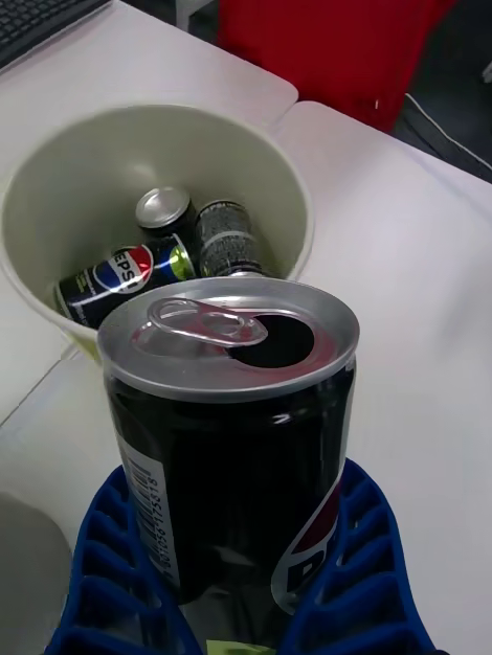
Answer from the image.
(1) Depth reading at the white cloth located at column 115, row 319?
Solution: I can't find the white cloth in this picture.
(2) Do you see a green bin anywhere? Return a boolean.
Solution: true
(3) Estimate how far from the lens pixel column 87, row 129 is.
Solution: about 310 mm
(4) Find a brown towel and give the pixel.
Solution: I can't tell, because I don't see any brown towel.
